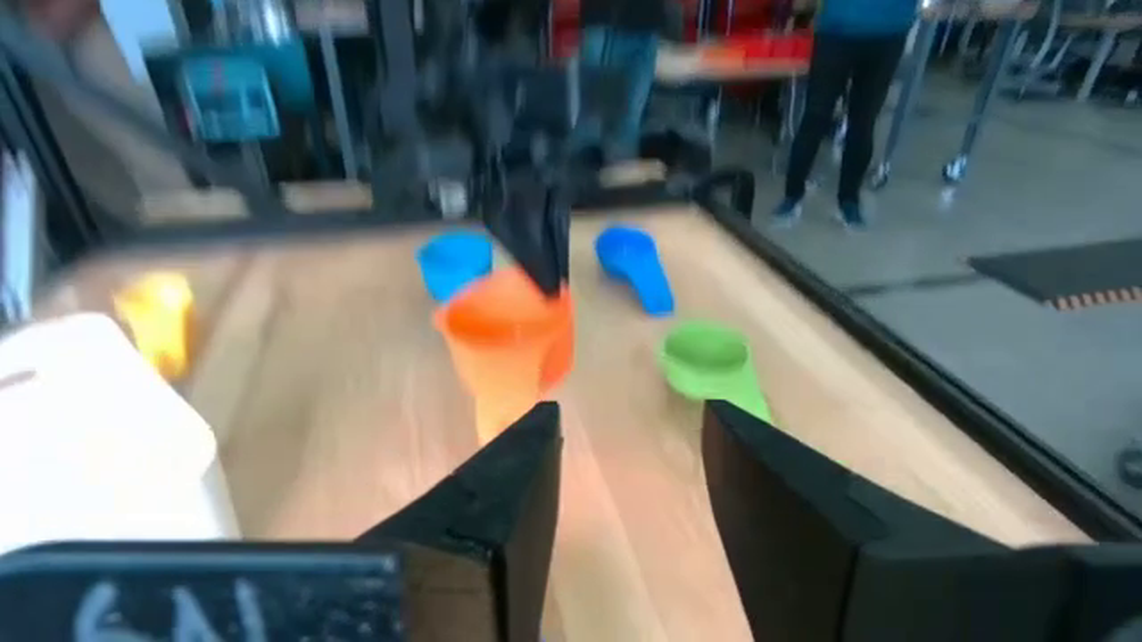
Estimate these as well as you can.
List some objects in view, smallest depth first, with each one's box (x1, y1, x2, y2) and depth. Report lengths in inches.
white plastic container: [0, 314, 239, 553], 14.5 in
green plastic scoop: [658, 321, 773, 423], 17.6 in
blue plastic cup: [596, 226, 674, 316], 22.3 in
black floor mat: [969, 239, 1142, 310], 91.2 in

